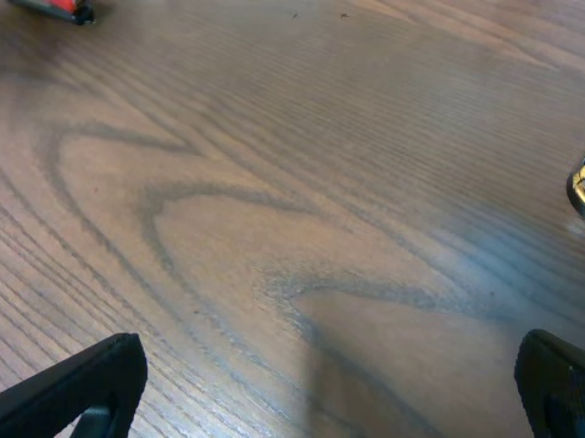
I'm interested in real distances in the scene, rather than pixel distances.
- the point at column 280, row 21 ↔ the point at column 315, row 203 distance: 17.1 cm
- the point at column 474, row 129 ↔ the point at column 505, row 178 distance: 3.9 cm
- the point at column 234, row 203 ↔ the point at column 471, row 416 distance: 15.8 cm
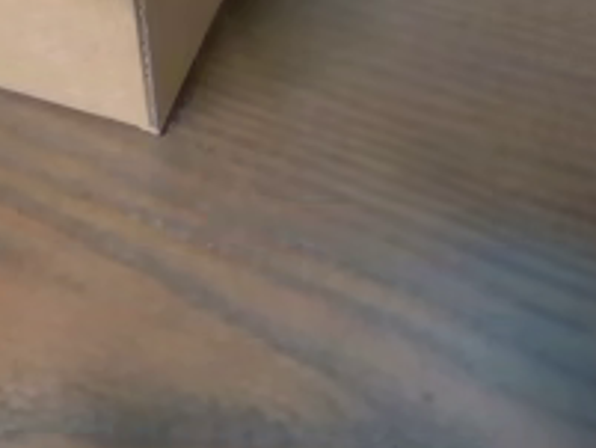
- the point at column 194, row 81 ↔ the point at column 582, row 69 distance: 9.3 cm
- the point at column 143, row 37 ↔ the point at column 535, row 342 distance: 10.2 cm
- the point at column 238, row 126 ↔ the point at column 40, row 176 distance: 4.9 cm
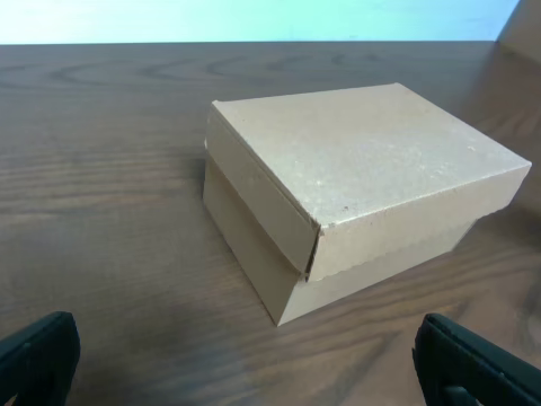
- the container at column 377, row 169 ↔ the point at column 161, row 274 distance: 16.7 cm
- the point at column 278, row 264 ↔ the point at column 481, row 211 distance: 15.6 cm
- the point at column 91, row 76 ↔ the point at column 120, row 271 distance: 31.1 cm
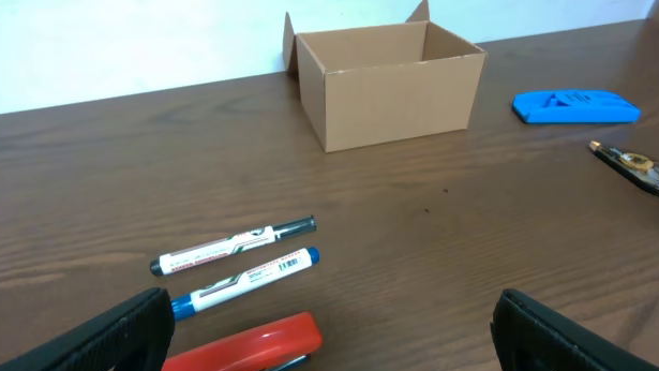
- the point at column 327, row 316 ↔ the stapler at column 244, row 345 distance: 6.9 cm
- the point at column 362, row 8 ↔ the point at column 417, row 323 distance: 51.4 cm
- the point at column 308, row 223 ↔ the point at column 410, row 193 distance: 11.5 cm
